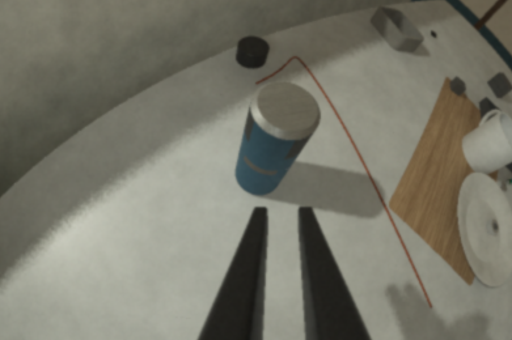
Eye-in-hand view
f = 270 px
Prompt: I need the distance between the fingertips and the mug. Measure in centimetres.
Response: 44.9

Prompt: Does the plate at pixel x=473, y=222 appear on the right-hand side relative to the gripper? Write 1 for yes and 0 for no.
Response: 1

Prompt: What's the along-axis gap between the gripper tips and the cylinder at pixel x=252, y=52 in centimetres?
Response: 28.5

Prompt: Is the can at pixel x=274, y=135 less than 4cm from the gripper's fingertips? Write 1 for yes and 0 for no.
Response: 0

Prompt: In this picture, the cylinder at pixel x=252, y=52 is left of the gripper or right?
Response: left

Prompt: From the wrist camera, does the nut show up left or right of the gripper?
Response: right

Prompt: What move do the gripper fingers need, in their own frame, to reach the surface at x=96, y=335 in centimetres?
Response: 19.5 left, 16.5 down, 1.8 forward

Prompt: Left or right: which way must the jaws travel to line up with the surface at x=318, y=143?
Response: right

